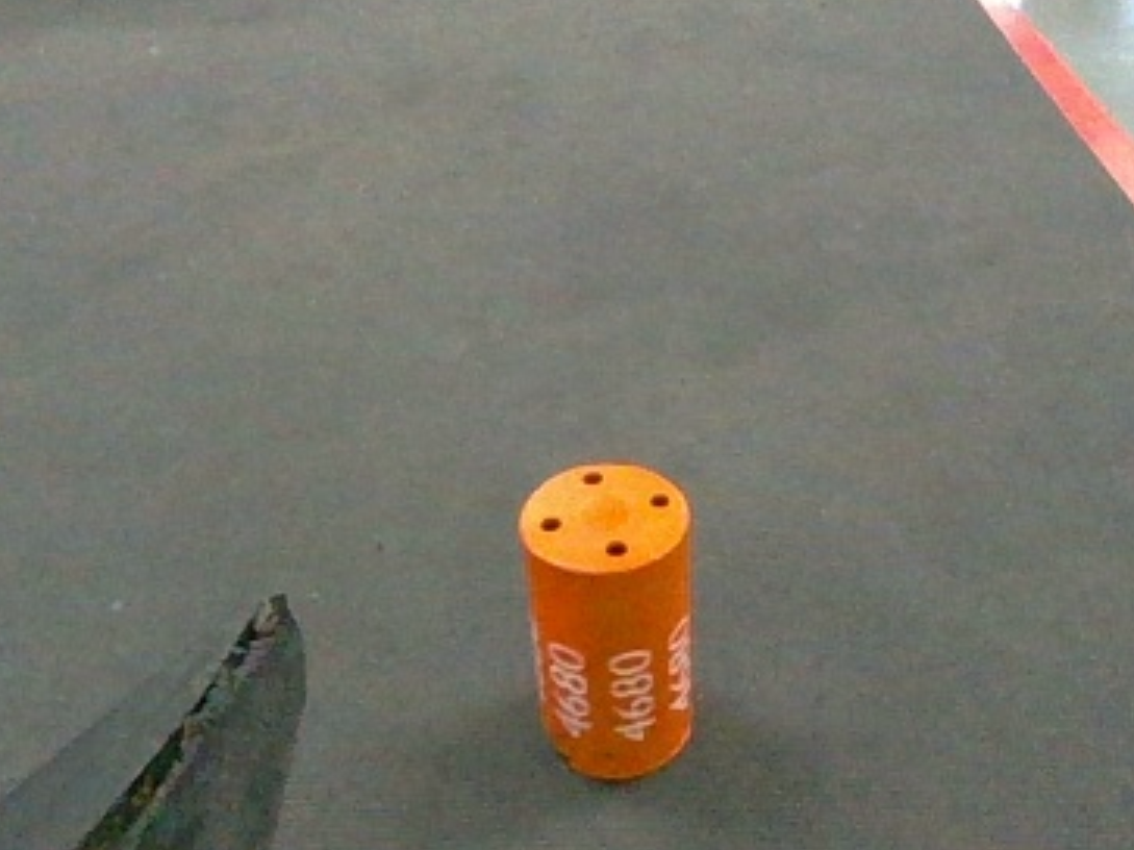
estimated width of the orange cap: 42 millimetres
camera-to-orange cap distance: 313 millimetres
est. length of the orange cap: 88 millimetres
